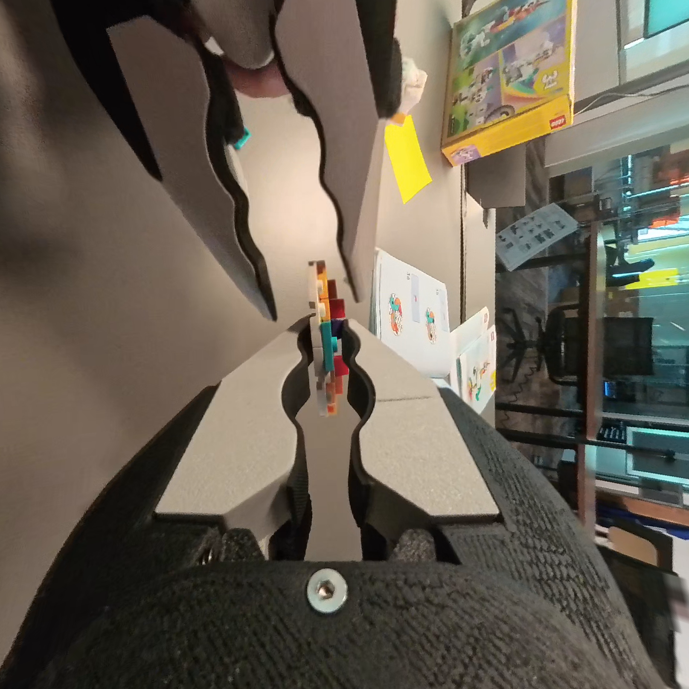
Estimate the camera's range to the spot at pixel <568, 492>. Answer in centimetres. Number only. 203.3
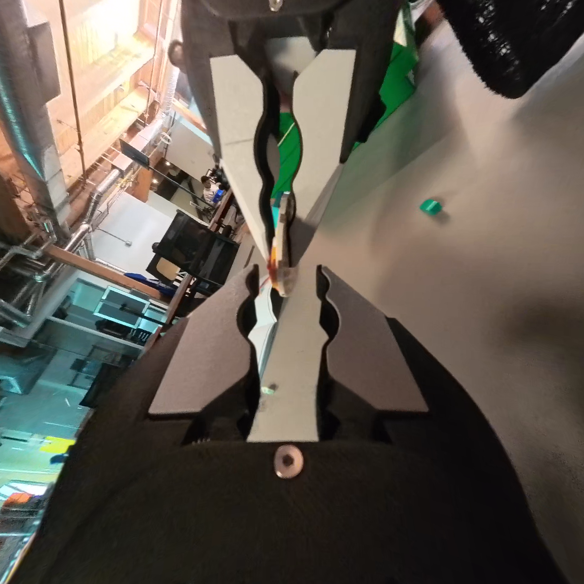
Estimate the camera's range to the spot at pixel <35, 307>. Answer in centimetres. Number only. 444.0
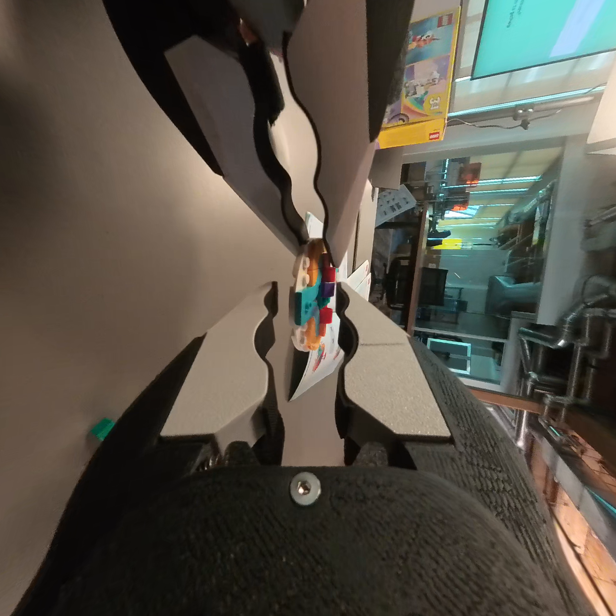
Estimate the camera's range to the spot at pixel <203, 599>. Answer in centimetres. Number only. 3.8
